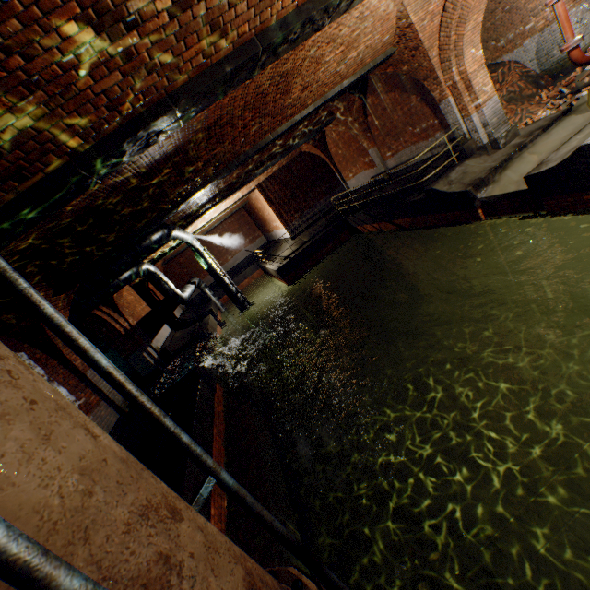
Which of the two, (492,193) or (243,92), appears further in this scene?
(492,193)

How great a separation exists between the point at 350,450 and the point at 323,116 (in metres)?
13.4

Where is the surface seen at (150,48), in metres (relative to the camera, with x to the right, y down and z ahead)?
(-1.34, -2.30, 2.75)

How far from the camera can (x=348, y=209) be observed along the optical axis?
18.0m

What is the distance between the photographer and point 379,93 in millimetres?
12062

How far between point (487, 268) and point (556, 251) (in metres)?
2.35

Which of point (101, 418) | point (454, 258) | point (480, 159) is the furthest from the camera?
point (454, 258)

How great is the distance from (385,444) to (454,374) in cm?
338

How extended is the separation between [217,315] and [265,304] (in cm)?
772

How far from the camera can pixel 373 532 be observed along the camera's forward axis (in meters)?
7.45

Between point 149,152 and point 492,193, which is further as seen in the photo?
point 492,193

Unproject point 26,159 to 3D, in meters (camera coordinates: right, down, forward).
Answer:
(-2.60, -1.32, 2.86)

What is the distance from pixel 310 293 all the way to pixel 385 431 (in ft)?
29.7

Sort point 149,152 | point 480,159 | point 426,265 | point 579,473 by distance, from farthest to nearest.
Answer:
point 426,265
point 480,159
point 579,473
point 149,152

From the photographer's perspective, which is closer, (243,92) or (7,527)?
(7,527)

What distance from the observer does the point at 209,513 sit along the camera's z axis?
5.10 metres

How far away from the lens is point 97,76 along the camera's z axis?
8.68ft

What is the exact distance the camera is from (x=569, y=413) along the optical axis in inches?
281

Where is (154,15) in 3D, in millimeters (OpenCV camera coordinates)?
(-1203, -2393, 2523)

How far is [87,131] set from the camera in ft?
9.97

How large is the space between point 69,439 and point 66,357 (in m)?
8.48

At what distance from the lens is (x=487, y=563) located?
5902 millimetres

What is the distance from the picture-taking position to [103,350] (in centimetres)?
1280
